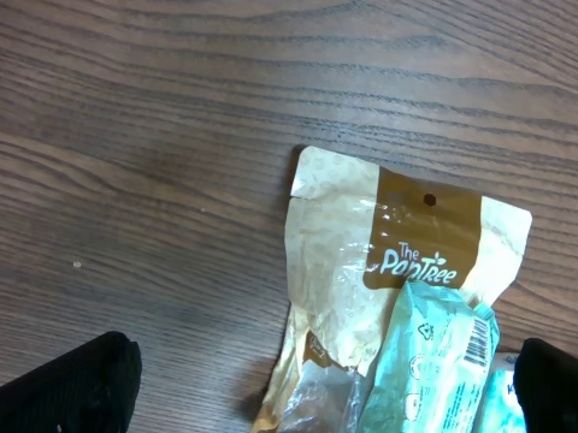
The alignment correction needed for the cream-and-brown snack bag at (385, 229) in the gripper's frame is 3.2 cm right and 2.1 cm down.
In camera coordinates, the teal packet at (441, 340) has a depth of 20.1 cm.
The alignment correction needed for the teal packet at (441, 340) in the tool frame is 6.1 cm right and 7.3 cm down.
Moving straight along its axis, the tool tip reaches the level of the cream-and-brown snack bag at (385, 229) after 10.7 cm.
